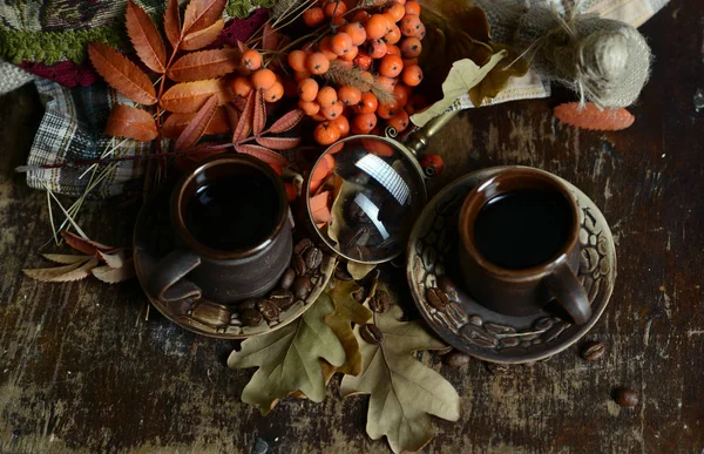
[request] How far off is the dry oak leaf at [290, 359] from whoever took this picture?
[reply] 76.6 centimetres
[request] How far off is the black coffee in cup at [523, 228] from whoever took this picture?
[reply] 72.5 centimetres
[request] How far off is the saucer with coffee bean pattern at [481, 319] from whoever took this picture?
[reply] 75.7 centimetres
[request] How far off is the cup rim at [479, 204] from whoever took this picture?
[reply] 72.5 centimetres
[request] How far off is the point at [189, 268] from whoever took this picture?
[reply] 69.8 centimetres
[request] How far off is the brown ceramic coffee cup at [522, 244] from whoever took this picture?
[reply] 72.1 centimetres
